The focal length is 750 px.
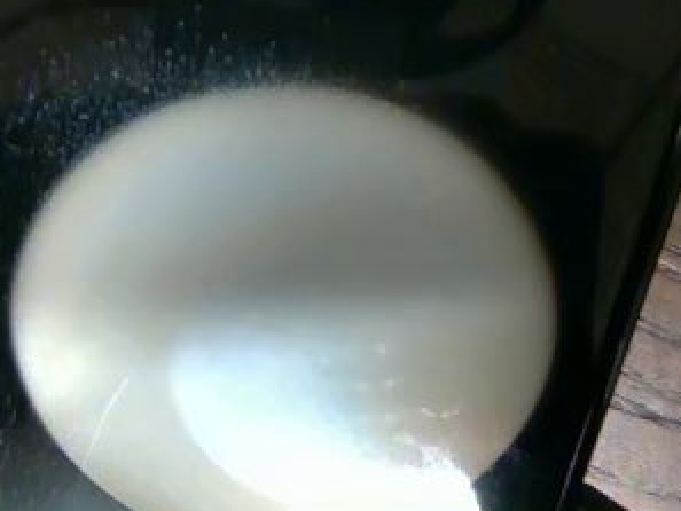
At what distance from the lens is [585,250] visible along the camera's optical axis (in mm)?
74

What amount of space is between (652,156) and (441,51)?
0.022 m

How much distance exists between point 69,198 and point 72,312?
0.47 inches

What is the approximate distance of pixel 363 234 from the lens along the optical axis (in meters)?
0.071

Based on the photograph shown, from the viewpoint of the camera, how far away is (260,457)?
8.0 cm

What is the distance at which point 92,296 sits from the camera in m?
0.071

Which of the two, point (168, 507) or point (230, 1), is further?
point (168, 507)

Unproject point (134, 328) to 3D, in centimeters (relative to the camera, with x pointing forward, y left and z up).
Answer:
(7.3, 2.1, -0.7)

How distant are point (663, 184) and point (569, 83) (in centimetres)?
1.4

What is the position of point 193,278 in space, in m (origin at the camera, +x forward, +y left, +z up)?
(0.071, 0.014, -0.002)

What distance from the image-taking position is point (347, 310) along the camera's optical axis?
73mm

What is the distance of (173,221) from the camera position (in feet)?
0.225

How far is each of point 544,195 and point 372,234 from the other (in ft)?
0.054

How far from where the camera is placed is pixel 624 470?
9.7 centimetres

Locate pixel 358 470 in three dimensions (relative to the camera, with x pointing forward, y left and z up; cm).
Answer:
(8.2, -0.2, -2.4)

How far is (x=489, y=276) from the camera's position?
73mm

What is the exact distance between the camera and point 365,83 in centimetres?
6.5

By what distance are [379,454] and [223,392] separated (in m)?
0.018

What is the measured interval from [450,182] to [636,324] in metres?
0.027
